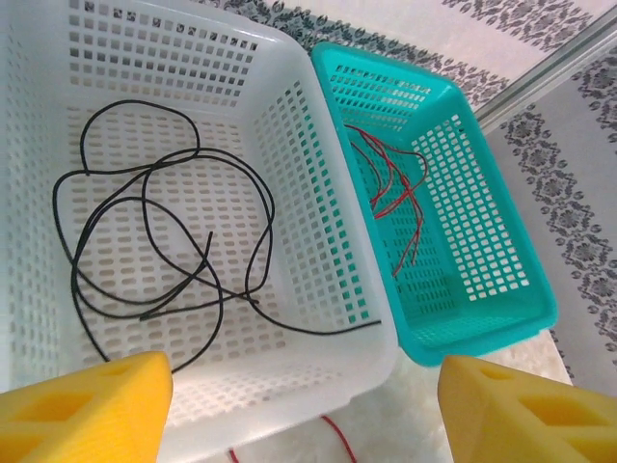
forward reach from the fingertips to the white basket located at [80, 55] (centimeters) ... 29.3
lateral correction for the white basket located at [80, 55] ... left
